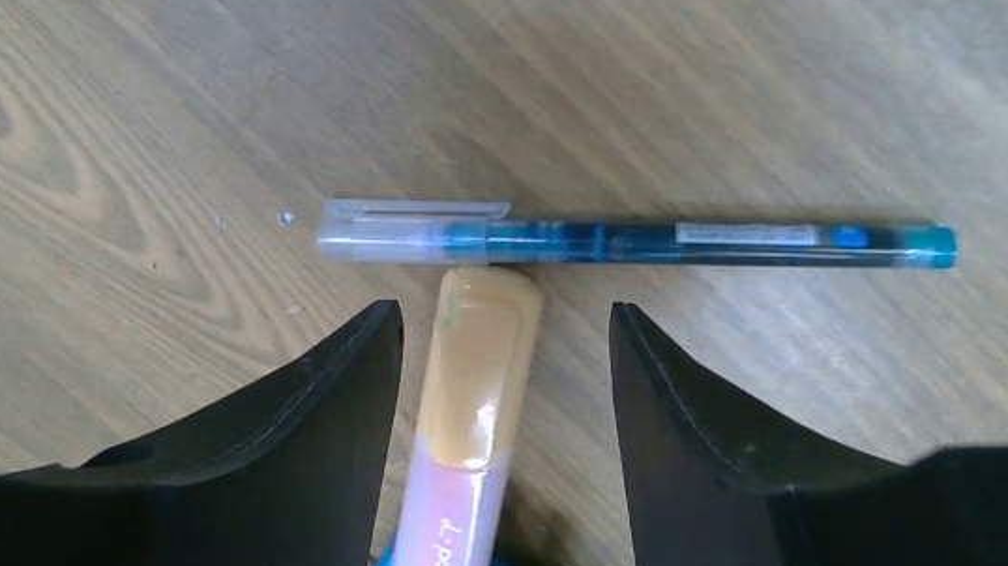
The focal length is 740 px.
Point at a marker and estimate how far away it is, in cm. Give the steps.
Position in the image: (362, 227)
Edges: (321, 229), (956, 245)
Size in the image = √((956 - 321)² + (245 - 229)²) = 635 px
Physical size ≈ 14.2 cm
Depth = focal length · physical size / size in the image = 740 · 14.2 / 635 = 16.5 cm
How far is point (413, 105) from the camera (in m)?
0.17
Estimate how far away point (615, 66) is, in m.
0.16
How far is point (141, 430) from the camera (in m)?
0.21
